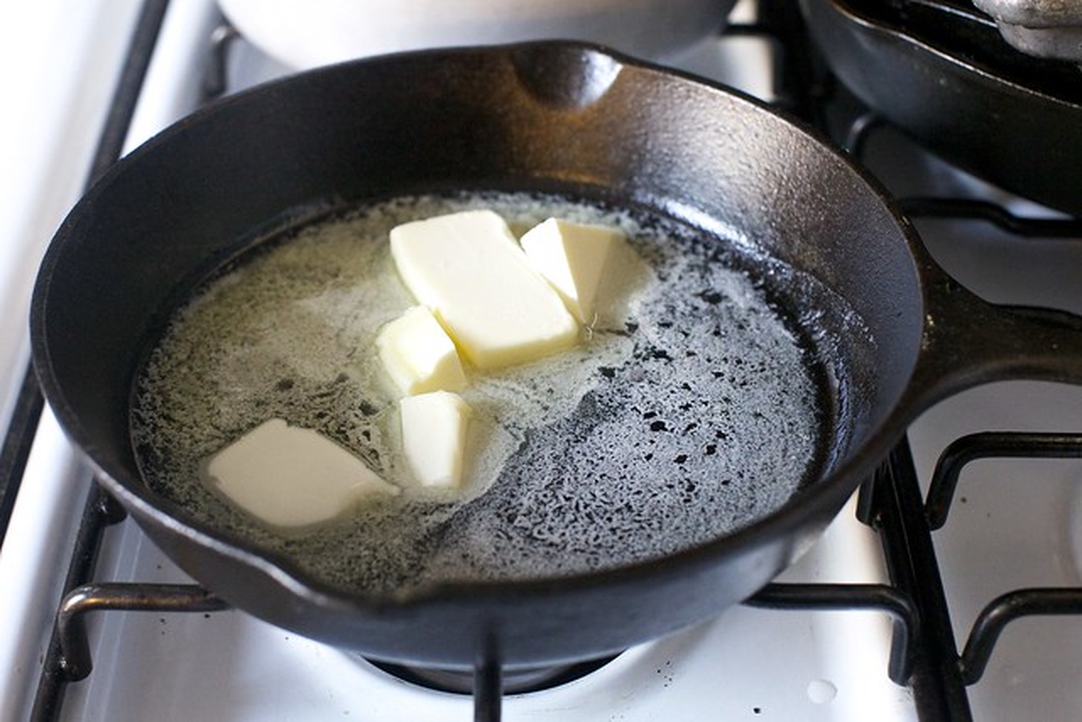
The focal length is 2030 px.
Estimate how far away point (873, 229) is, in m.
0.620
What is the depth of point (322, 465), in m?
0.590
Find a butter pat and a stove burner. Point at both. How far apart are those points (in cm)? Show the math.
Butter pat: pixel (291, 475), depth ≈ 58.9 cm
Stove burner: pixel (508, 677), depth ≈ 56.6 cm
Gap in the image plane ≈ 8.4 cm
Depth gap = 58.9 − 56.6 = 2.3 cm
Straight-line distance = √(gap in the image plane² + depth gap²) = √(8.4² + 2.3²) = 8.7 cm
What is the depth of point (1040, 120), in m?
0.619
